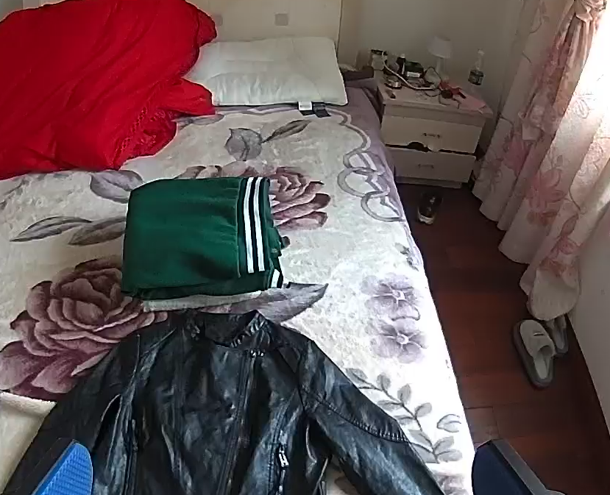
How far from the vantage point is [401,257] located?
47.03 inches

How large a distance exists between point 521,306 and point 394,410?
3.764 ft

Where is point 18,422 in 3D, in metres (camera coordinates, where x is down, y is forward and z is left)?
(0.340, 0.745, 0.586)

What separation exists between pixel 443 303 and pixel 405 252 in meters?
0.625

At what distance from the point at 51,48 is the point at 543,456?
2.247 m

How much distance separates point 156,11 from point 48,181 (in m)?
0.770

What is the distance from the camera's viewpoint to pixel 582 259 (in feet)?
4.975

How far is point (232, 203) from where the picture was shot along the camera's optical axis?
980mm

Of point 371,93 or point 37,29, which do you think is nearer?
point 37,29

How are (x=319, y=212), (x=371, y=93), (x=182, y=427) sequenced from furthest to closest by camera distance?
1. (x=371, y=93)
2. (x=319, y=212)
3. (x=182, y=427)

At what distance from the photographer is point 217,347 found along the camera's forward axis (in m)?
0.936

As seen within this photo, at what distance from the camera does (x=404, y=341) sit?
3.265ft

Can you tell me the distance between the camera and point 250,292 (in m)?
1.039

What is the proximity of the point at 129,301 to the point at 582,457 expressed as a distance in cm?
155.6

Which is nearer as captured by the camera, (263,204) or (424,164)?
(263,204)

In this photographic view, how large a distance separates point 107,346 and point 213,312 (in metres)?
0.249

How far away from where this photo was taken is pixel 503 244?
6.330 feet

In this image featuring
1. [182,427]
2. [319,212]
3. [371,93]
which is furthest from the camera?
[371,93]

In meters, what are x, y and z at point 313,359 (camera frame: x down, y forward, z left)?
(0.233, 0.932, -0.019)

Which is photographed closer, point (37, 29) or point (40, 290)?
point (40, 290)

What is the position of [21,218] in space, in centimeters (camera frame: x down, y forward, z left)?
(-11.3, 115.6, 82.8)

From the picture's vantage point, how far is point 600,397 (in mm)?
1357

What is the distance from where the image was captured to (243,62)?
1.752m
